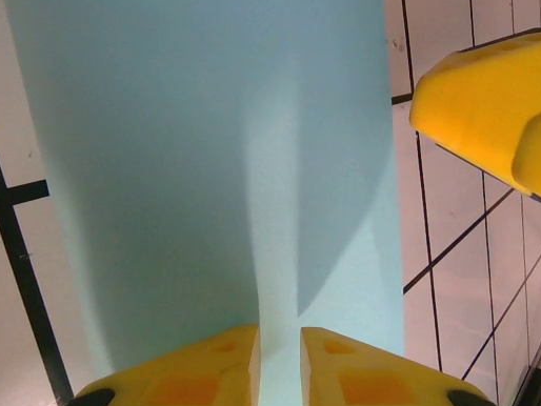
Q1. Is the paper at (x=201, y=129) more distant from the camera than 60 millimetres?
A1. yes

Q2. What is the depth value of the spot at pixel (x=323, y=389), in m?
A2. That's 0.06 metres.

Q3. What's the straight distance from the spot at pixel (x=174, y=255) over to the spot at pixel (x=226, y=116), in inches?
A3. Straight line: 2 inches.

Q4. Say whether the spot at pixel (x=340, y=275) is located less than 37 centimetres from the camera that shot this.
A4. yes

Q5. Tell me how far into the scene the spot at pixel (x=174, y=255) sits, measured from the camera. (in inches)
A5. Its depth is about 5 inches.

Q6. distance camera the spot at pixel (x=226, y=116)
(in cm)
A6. About 13 centimetres from the camera.

